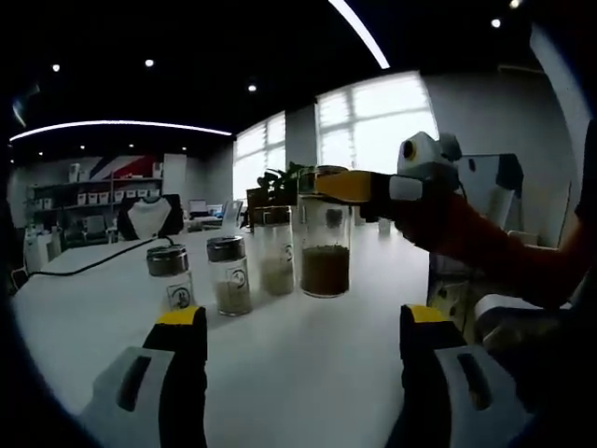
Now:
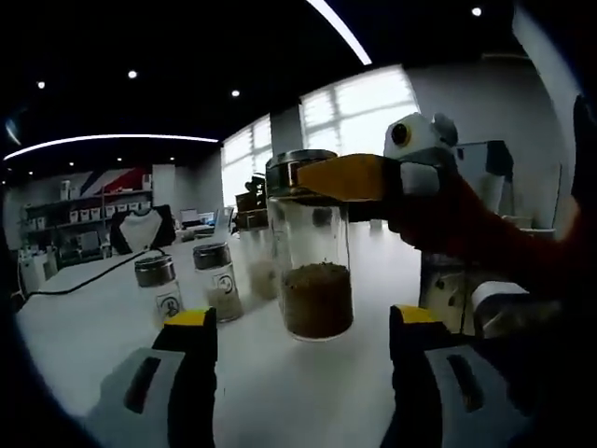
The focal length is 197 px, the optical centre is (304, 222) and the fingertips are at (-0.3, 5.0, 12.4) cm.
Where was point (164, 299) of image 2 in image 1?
[176, 289]
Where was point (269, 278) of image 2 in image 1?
[282, 274]
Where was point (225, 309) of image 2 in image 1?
[236, 303]
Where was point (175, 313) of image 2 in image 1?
[185, 305]
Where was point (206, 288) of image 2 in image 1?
[217, 281]
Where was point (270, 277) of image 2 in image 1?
[283, 273]
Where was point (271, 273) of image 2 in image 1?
[286, 269]
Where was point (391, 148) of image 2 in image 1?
[402, 159]
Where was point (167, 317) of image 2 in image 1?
[176, 308]
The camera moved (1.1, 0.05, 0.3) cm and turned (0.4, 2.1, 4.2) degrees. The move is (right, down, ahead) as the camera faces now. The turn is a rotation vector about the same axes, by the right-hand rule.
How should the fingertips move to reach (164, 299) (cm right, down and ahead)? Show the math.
Match in image 1: (176, 289)
Lens distortion: too large to triangulate
Estimated depth ≈ 13.8 cm
Right of the camera ≈ -13.0 cm
Down from the camera ≈ 7.1 cm
From the fingertips = (right, down, depth) − fingertips = (-13.0, 7.1, 13.8) − (-0.3, 5.0, 12.4) = (-12.7, 2.1, 1.4) cm
Would closing now pinch that exact spot? no
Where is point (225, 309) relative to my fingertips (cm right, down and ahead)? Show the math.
Match in image 1: (236, 303)
Lens distortion: too large to triangulate
Estimated depth ≈ 19.6 cm
Right of the camera ≈ -9.0 cm
Down from the camera ≈ 9.9 cm
From the fingertips = (right, down, depth) − fingertips = (-9.0, 9.9, 19.6) − (-0.3, 5.0, 12.4) = (-8.7, 4.9, 7.2) cm
Would closing now pinch that exact spot? no
